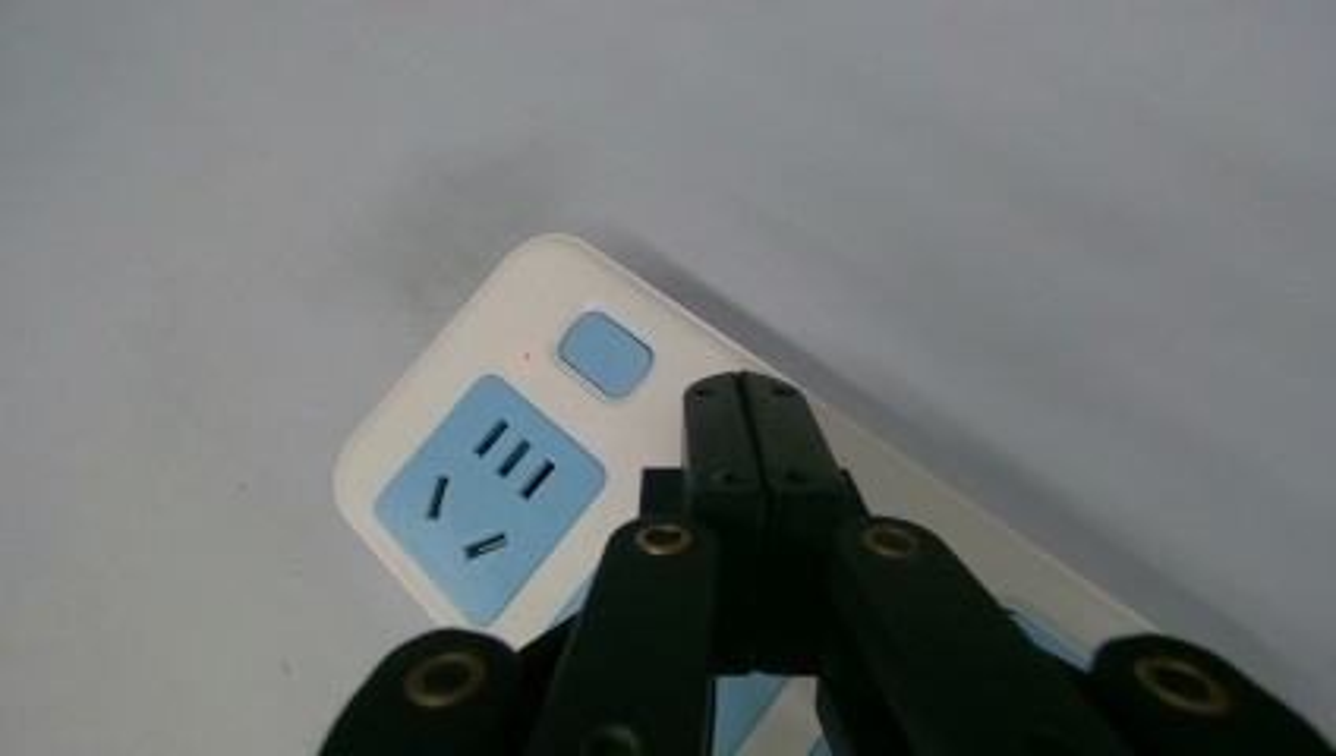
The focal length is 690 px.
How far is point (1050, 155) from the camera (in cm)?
14.5
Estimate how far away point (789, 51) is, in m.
0.17
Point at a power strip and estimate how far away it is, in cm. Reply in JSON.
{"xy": [493, 461], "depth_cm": 12.3}
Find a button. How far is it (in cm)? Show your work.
Location: (606, 354)
Edge pixels: (588, 376), (624, 332)
Span in the image = √((624 − 588)² + (376 − 332)²) = 57 px
Physical span ≈ 1.0 cm
Depth = focal length × physical span / span in the image = 690 × 1.0 / 57 = 12.1 cm
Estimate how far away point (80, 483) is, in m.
0.19
